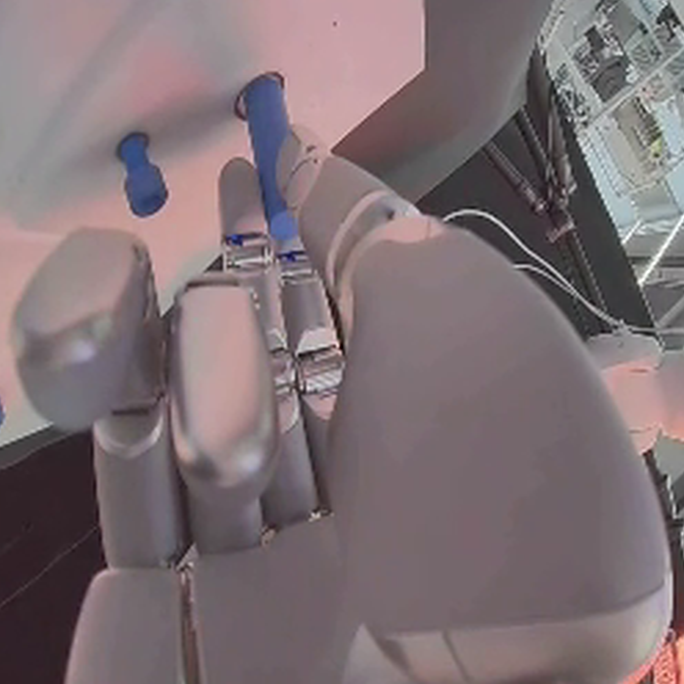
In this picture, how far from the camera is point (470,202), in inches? Point (470,202) sits about 24.4 inches away.
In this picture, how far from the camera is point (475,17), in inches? Point (475,17) sits about 7.3 inches away.
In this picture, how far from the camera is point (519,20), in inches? Point (519,20) sits about 8.8 inches away.
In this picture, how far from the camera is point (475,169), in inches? Point (475,169) sits about 23.9 inches away.
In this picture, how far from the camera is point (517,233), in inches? Point (517,233) sits about 24.4 inches away.
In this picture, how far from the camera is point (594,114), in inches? Point (594,114) sits about 103.8 inches away.
